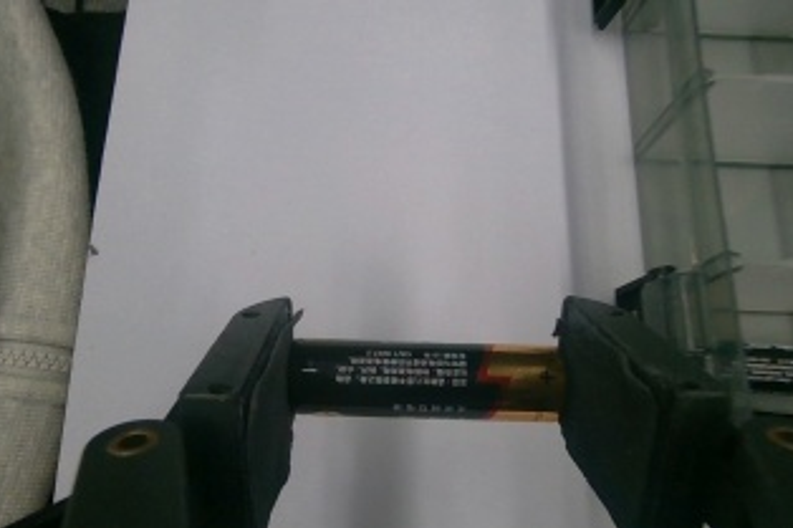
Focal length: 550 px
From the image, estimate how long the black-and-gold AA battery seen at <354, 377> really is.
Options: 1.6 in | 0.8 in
1.6 in
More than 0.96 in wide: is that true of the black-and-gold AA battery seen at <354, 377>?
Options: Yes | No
No
